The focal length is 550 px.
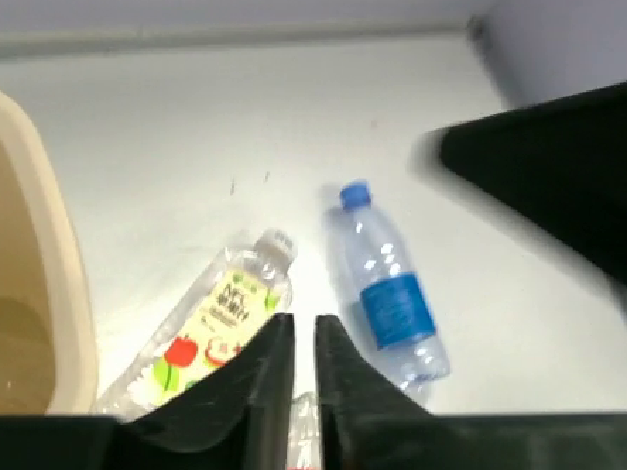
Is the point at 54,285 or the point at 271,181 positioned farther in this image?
the point at 271,181

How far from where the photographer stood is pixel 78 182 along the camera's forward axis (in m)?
0.549

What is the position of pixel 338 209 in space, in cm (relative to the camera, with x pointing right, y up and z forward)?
(2.8, 2.9, 63.5)

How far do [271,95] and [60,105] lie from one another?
0.776 feet

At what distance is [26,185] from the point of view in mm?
260

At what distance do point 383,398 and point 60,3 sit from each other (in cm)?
62.8

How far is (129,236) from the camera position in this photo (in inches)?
21.28

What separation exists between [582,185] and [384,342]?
1.344 feet

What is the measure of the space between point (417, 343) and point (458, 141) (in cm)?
40.0

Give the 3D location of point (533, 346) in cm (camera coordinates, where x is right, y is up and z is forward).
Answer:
(26.3, -13.3, 64.8)

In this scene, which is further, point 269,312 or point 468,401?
point 468,401

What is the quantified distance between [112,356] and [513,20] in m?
0.754

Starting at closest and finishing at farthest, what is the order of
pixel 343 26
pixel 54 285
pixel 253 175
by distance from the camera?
pixel 54 285 → pixel 253 175 → pixel 343 26

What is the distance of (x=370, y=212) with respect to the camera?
1.989 ft

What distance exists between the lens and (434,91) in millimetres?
786

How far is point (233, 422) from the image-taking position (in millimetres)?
75

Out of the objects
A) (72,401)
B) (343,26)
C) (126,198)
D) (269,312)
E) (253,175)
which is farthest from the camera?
(343,26)

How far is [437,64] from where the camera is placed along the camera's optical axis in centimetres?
81.4

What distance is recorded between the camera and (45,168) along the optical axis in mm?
261

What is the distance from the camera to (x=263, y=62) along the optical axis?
69.9 centimetres

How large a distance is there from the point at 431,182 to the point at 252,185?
0.777 ft

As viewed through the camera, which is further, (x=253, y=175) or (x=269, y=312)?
(x=253, y=175)

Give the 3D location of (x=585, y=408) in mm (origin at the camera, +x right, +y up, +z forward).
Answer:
(322, -205, 633)
